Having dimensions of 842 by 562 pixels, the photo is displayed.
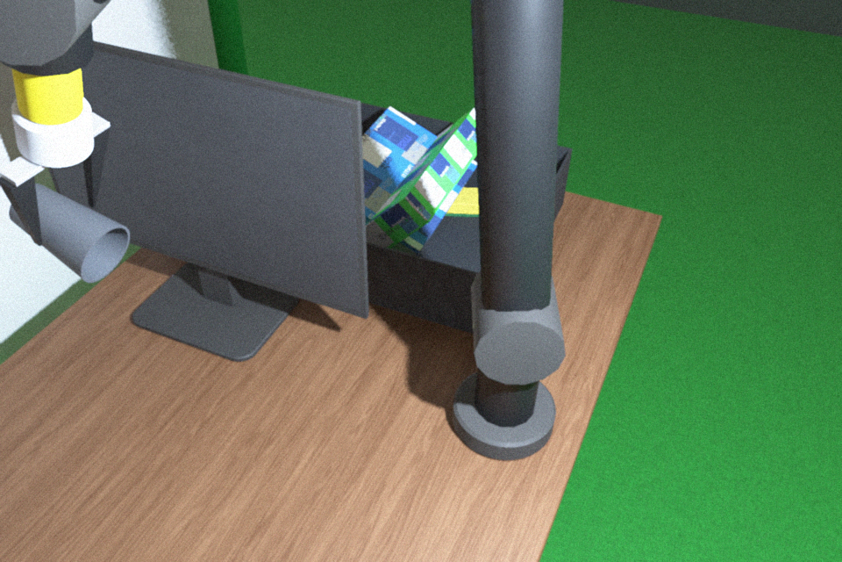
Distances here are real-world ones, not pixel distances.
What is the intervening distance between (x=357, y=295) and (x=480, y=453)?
26.8 cm

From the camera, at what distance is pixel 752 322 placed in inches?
89.08

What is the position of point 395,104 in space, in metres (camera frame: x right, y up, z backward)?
(-0.112, 0.761, -3.263)

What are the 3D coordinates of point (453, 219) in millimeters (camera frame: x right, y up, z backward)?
(59, 112, -1385)

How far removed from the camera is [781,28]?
397.3 centimetres

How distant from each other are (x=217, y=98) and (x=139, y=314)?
0.416 m

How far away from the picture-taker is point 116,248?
864 mm

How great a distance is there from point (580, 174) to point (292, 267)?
6.608 feet

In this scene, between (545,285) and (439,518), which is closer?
(545,285)

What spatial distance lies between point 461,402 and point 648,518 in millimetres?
961

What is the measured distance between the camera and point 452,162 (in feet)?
4.049

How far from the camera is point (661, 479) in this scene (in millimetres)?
1836

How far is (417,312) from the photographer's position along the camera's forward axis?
3.887 feet

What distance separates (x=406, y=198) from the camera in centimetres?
112.7

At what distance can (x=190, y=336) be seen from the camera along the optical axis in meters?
1.137

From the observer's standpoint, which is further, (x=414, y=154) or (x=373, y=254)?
(x=414, y=154)

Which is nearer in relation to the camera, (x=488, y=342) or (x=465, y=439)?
(x=488, y=342)

